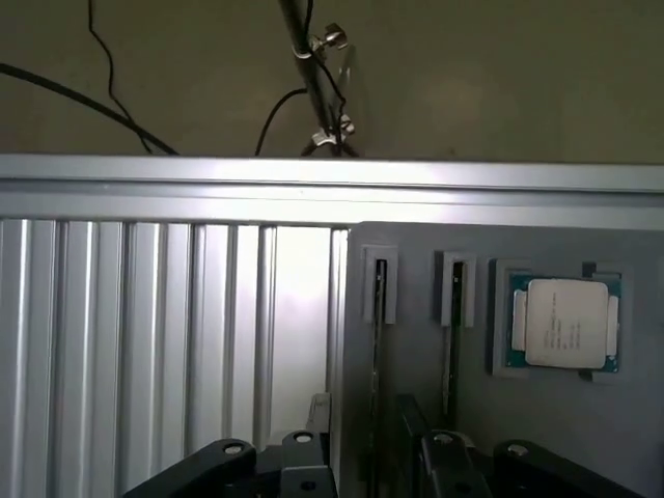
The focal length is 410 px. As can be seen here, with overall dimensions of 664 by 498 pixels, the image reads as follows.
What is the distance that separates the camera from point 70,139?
1130 millimetres

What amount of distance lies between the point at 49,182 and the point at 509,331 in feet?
0.87

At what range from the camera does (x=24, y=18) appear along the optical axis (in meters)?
1.16

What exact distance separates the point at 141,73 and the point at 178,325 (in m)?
1.14

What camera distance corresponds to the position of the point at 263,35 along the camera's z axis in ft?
3.63

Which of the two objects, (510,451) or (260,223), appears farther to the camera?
(260,223)

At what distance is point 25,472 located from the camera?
0.23 m

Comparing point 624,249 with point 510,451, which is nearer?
point 510,451

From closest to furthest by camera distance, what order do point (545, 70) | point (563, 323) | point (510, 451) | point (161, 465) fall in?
1. point (510, 451)
2. point (563, 323)
3. point (161, 465)
4. point (545, 70)

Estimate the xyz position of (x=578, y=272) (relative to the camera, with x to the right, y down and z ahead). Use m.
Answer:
(0.126, 0.009, 0.206)

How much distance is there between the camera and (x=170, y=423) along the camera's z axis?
22.6 centimetres

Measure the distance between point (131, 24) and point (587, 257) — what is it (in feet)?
4.37

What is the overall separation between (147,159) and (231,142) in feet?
2.99

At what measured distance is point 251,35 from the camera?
1109 millimetres

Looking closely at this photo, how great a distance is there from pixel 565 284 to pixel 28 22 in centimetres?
153.6

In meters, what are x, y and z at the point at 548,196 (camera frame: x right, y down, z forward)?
(0.117, -0.031, 0.218)

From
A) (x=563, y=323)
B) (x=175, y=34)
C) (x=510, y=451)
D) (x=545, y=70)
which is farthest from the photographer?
(x=175, y=34)

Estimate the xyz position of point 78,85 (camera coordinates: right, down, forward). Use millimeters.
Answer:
(-714, -475, 1140)

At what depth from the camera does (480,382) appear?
0.21m

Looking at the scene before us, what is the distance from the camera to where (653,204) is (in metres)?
0.21

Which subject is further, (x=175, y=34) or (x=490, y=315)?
(x=175, y=34)

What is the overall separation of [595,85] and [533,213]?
3.586ft

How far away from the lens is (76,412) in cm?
23.0
